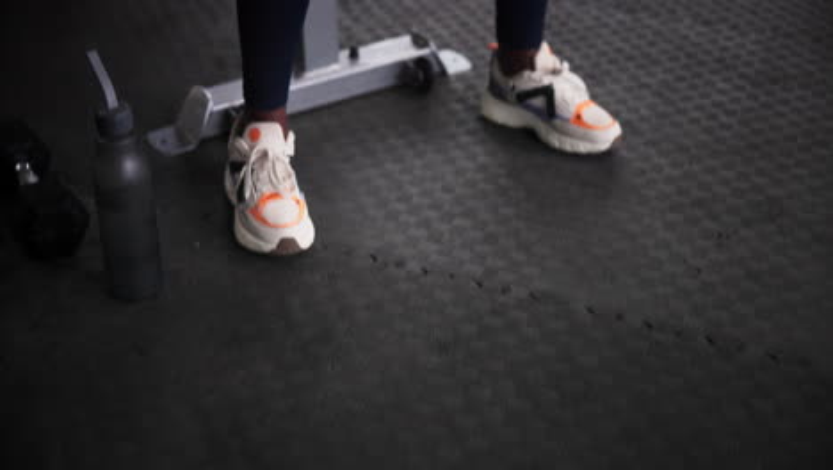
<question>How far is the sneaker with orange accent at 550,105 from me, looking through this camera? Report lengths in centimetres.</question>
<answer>Maybe 215.5 centimetres.</answer>
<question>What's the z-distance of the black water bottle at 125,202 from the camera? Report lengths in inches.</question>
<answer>The black water bottle at 125,202 sits about 69.4 inches away.</answer>
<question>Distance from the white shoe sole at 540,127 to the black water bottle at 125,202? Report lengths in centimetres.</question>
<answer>About 69.4 centimetres, straight-line.</answer>
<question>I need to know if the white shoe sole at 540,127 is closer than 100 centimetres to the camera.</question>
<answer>Nope</answer>
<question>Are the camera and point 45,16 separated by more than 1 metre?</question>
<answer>Yep</answer>
